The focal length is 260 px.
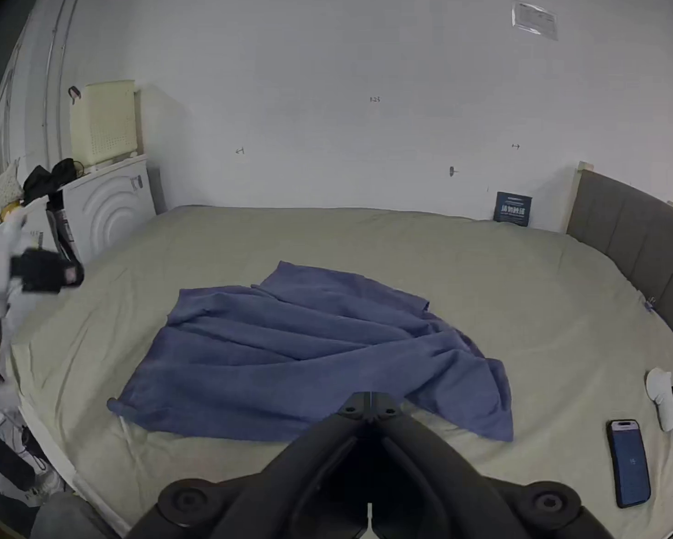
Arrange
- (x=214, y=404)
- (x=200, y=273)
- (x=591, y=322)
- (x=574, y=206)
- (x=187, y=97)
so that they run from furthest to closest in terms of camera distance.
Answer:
(x=187, y=97) > (x=574, y=206) > (x=200, y=273) > (x=591, y=322) > (x=214, y=404)

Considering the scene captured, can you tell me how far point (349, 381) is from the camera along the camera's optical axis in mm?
296

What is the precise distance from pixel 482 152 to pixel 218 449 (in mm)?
1226

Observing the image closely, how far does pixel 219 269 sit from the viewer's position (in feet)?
2.130

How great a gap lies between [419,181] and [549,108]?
699 mm

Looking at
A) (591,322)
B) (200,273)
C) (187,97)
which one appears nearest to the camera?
(591,322)

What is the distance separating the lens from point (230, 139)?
113.6cm

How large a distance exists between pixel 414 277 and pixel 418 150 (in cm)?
67.3

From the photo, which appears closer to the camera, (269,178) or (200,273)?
(200,273)

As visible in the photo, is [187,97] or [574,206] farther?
[187,97]

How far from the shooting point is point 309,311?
431 mm

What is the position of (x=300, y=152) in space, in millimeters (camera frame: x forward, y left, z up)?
(1099, 171, 521)

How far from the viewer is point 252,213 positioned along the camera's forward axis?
1.088 meters

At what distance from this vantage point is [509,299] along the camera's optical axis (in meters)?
0.478

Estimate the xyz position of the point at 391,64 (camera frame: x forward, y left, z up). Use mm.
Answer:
(830, -186, 828)

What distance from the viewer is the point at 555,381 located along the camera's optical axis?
28.7cm

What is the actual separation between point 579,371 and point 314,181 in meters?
1.157

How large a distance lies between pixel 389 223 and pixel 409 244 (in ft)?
0.620

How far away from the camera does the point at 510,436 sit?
236 millimetres

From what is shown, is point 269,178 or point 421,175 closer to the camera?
point 421,175

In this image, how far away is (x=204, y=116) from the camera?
1100 millimetres

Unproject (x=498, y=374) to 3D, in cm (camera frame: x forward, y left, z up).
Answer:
(29.7, -22.3, -14.7)

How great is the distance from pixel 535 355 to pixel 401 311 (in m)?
0.256
